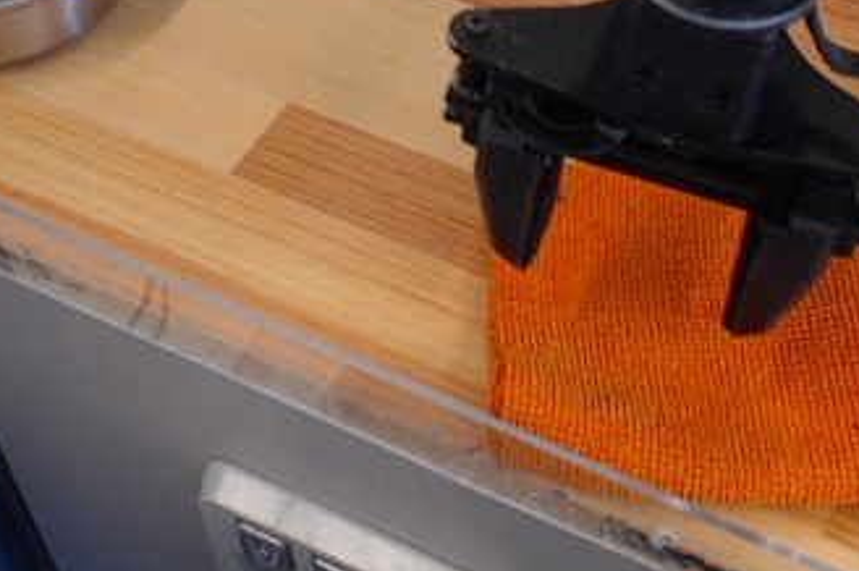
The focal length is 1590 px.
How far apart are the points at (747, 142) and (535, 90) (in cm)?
4.8
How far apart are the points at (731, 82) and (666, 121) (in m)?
0.020
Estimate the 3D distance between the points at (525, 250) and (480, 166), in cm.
3.1
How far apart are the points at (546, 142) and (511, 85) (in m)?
0.014
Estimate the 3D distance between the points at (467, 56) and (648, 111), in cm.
4.0
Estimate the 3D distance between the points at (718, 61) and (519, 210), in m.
0.072
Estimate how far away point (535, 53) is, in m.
0.333
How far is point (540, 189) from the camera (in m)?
0.363
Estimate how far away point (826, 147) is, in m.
0.326
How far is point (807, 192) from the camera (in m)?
0.335
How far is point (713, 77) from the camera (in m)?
0.310
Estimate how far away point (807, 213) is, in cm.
33.3
